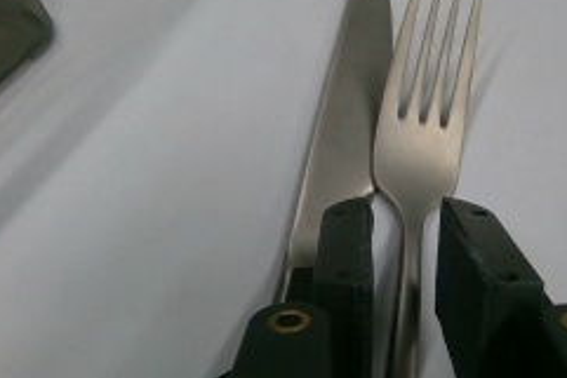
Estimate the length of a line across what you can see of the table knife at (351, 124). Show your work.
Real size ≈ 1.6 cm
Opposite edges: (316, 116), (374, 130)
Size in the image = √((374 - 316)² + (130 - 116)²) = 60 px
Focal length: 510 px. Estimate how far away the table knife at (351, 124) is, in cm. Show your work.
Distance from the camera = focal length × real size / size in the image = 510 × 1.6 / 60 = 13.6 cm
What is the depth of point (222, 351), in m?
0.114
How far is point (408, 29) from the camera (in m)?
0.157
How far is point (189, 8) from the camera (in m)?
0.162
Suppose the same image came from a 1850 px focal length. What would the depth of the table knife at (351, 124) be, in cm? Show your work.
Distance from the camera = focal length × real size / size in the image = 1850 × 1.6 / 60 = 49.3 cm
